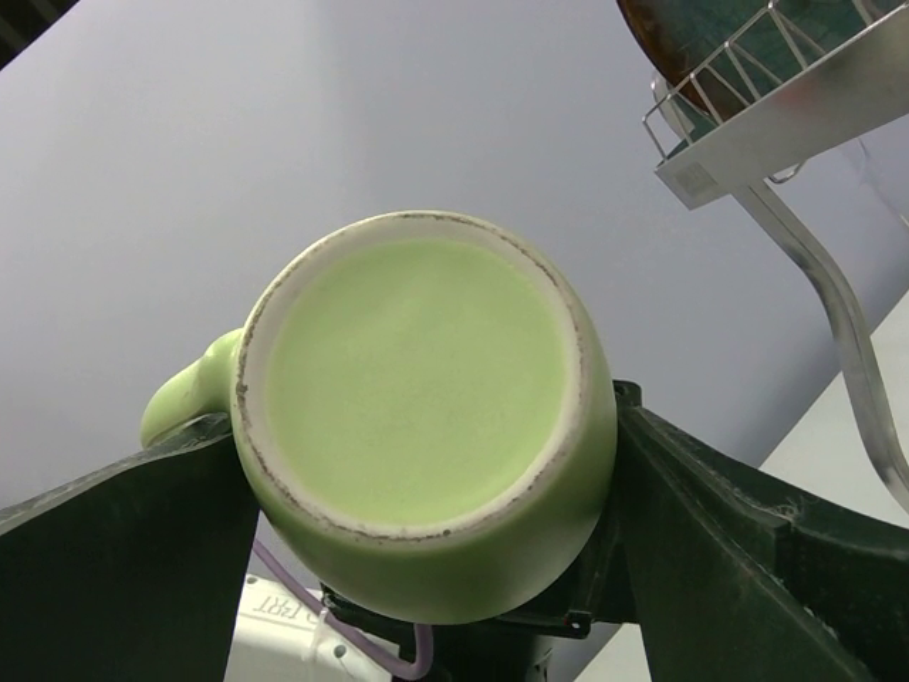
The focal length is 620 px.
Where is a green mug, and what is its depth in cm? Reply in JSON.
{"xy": [408, 380], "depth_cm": 9.6}
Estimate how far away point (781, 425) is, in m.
0.77
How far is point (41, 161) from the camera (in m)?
0.65
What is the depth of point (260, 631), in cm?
36.3
